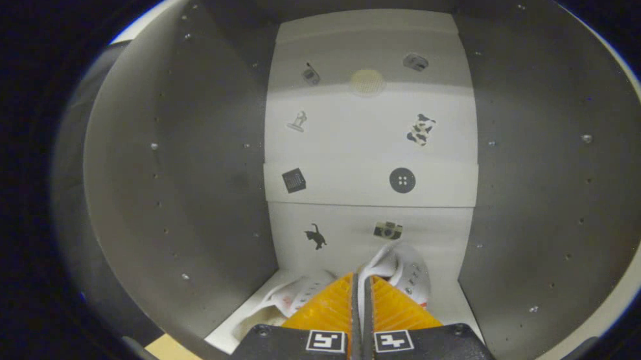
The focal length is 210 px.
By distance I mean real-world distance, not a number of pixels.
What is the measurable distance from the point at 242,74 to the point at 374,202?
0.32 m

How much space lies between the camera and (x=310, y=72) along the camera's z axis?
1.088 feet

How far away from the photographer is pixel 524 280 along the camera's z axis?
100mm

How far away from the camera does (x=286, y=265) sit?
37.5 cm

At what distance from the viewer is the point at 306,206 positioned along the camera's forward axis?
34.4 centimetres

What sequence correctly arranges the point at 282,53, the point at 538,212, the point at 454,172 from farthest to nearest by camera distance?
the point at 282,53, the point at 454,172, the point at 538,212

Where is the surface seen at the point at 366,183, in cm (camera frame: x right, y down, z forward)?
(6.8, 0.6, 31.0)

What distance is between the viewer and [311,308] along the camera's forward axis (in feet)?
0.30

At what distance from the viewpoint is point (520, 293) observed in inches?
3.81

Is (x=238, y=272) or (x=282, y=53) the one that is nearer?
(x=238, y=272)

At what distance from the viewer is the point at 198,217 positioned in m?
0.22

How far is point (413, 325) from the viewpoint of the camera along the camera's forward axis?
0.223ft

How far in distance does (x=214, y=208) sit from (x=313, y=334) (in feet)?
0.77

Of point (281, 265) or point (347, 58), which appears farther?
point (281, 265)

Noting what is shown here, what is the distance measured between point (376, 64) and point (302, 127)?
17.4cm

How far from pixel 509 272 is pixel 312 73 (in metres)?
0.43

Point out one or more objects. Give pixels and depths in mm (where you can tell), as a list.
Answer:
- dark square (293, 179): 348 mm
- cabinet floor (464, 311): 188 mm
- cat (315, 236): 344 mm
- white back panel (364, 143): 309 mm
- open shoe cabinet (539, 169)
- round button (401, 179): 292 mm

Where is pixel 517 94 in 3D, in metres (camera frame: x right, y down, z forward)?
(0.190, -0.110, 0.127)
